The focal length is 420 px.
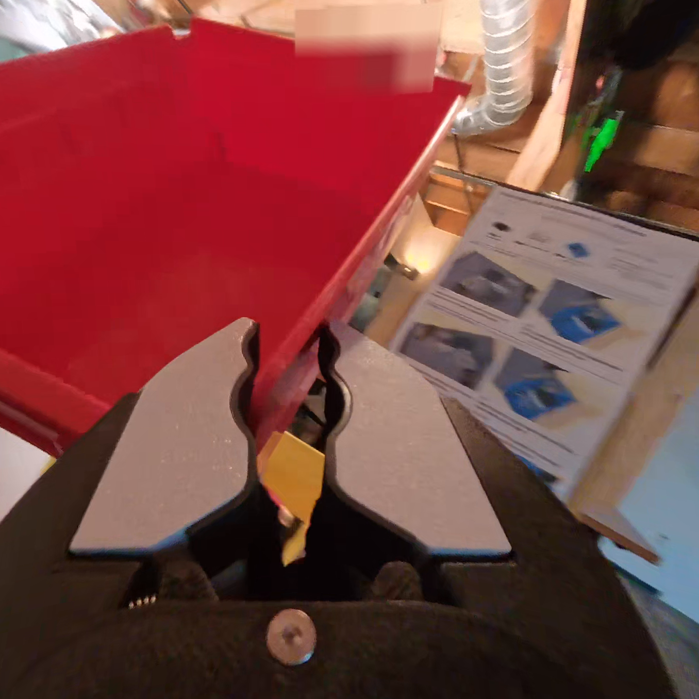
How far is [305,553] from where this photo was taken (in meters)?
0.42

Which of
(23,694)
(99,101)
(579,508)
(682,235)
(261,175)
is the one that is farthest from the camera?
(682,235)

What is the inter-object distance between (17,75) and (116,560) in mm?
251

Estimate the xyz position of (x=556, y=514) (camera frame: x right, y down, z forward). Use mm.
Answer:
(33, 28, 75)

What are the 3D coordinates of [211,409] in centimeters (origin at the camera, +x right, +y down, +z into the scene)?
(-3.1, 1.3, 8.7)

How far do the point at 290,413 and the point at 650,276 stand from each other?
615mm

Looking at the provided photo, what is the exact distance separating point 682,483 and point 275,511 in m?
4.74

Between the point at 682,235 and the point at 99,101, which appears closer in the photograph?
the point at 99,101

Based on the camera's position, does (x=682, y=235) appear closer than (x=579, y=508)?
No

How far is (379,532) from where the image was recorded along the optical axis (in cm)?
6.8

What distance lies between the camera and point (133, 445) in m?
0.07

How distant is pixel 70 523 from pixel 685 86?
440.5cm

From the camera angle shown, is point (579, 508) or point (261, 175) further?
point (579, 508)

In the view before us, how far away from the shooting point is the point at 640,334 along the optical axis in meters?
0.58

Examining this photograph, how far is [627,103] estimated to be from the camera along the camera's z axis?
362.8 centimetres

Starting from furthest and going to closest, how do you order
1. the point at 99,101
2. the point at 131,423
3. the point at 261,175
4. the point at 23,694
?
the point at 261,175 > the point at 99,101 > the point at 131,423 > the point at 23,694

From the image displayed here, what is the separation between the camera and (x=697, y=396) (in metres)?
4.10

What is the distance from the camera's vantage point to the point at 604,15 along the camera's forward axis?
1.97 m

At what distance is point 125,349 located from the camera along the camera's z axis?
19.8 cm

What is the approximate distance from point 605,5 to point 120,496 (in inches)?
101.01

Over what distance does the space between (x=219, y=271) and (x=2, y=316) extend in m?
0.12

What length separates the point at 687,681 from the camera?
267.2 cm

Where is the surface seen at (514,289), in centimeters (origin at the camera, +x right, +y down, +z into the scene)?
(22.3, -8.3, 63.1)
